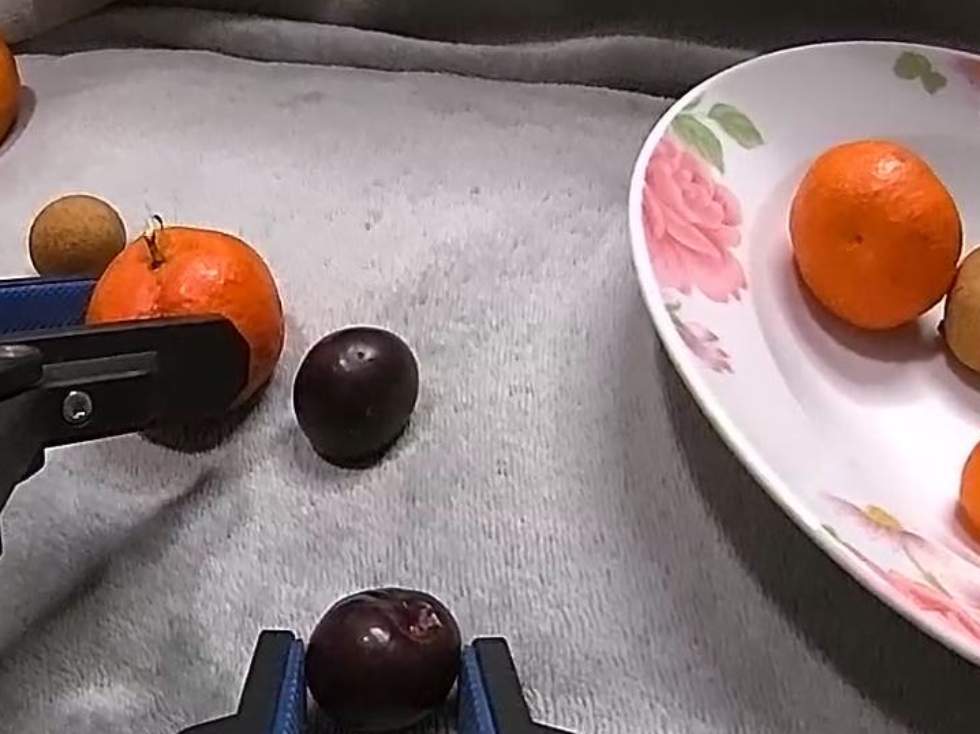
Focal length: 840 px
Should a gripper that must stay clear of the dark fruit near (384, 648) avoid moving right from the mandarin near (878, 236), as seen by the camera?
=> no
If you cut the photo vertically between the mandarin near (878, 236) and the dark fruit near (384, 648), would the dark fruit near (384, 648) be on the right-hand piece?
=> no
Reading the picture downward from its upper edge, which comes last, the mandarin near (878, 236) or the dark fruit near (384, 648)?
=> the dark fruit
